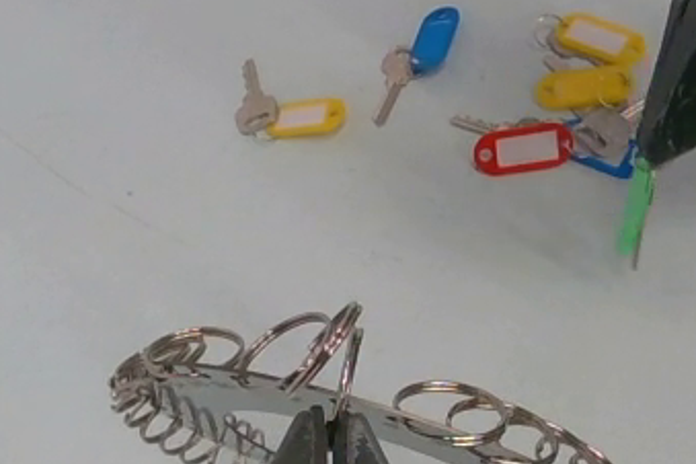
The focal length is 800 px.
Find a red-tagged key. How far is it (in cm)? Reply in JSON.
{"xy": [526, 148], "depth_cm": 39.9}
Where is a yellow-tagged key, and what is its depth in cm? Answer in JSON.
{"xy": [313, 118], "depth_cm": 43.7}
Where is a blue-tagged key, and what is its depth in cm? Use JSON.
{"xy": [436, 35], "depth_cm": 43.8}
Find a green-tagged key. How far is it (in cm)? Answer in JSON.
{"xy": [635, 210], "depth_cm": 37.4}
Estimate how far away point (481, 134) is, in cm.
41.8
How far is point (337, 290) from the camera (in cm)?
40.2
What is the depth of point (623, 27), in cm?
42.5
